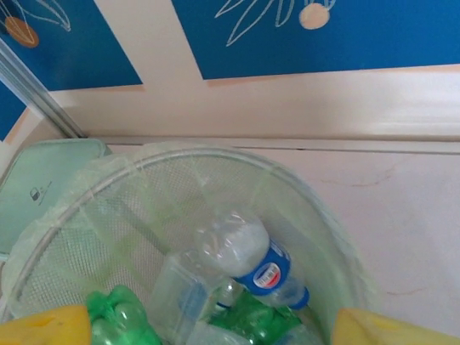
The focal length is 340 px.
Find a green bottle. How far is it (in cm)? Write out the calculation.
Pixel: (261, 323)
Endpoints: (237, 300), (273, 342)
Size in pixels = sqrt((273 - 237)**2 + (342 - 300)**2) = 55 px
Actual size ~ 5.8 cm
Depth = focal length * actual size / size in pixels = 340 * 5.8 / 55 = 35.9 cm
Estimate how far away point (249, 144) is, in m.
0.644
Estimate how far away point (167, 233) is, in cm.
36.7
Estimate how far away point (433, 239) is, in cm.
44.8
